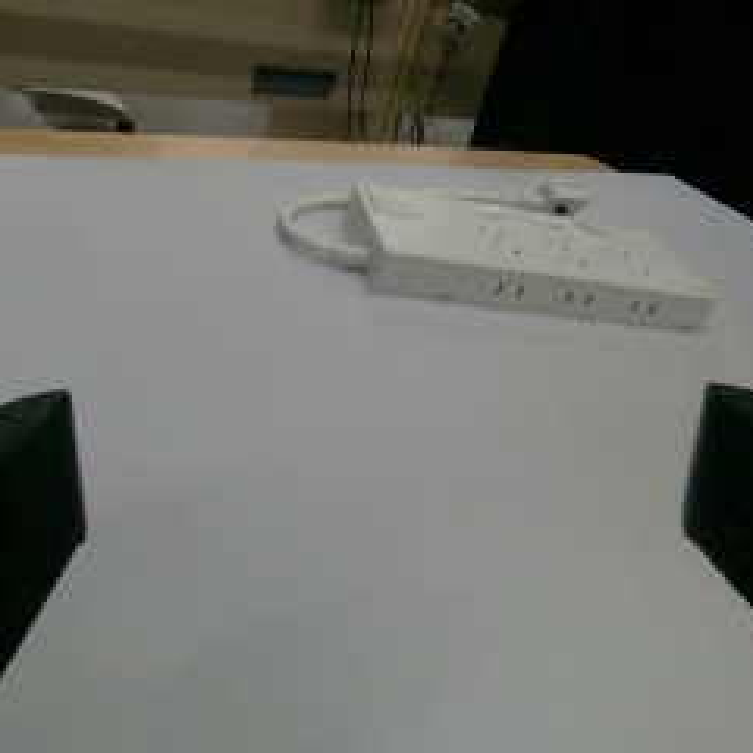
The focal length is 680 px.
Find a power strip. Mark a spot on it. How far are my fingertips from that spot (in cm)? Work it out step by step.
Where the fingertips would meet: pixel (368, 422), depth ~ 11.4 cm
Power strip: pixel (459, 249), depth ~ 37.2 cm
Forward = object depth - fingertip depth = 37.2 - 11.4 = 25.8 cm
Right of the fingertips ~ 7.1 cm
Down from the fingertips ~ -7.7 cm
Straight-line distance = sqrt(forward**2 + right**2 + down**2) = sqrt(25.8**2 + 7.1**2 + (-7.7)**2) = 27.8 cm
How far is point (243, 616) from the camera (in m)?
0.195
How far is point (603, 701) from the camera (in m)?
0.200
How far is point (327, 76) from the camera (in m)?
1.583
